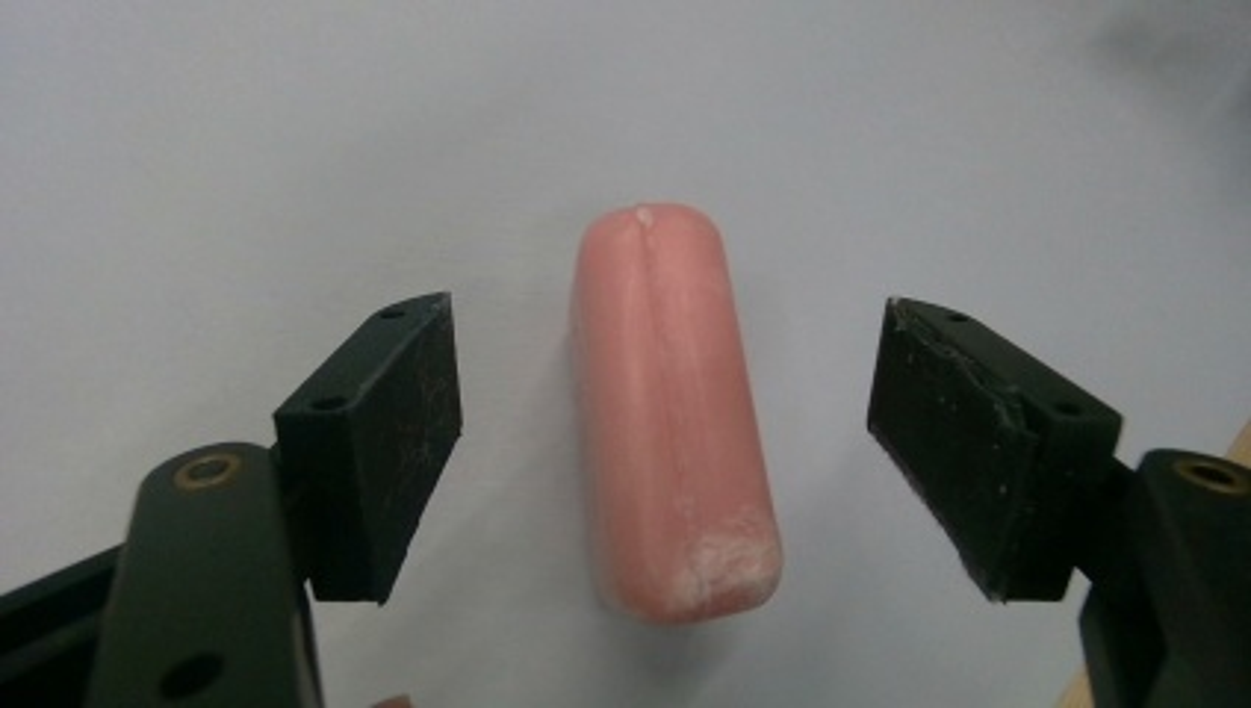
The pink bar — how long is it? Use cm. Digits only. 7.5
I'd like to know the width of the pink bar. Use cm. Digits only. 3.1
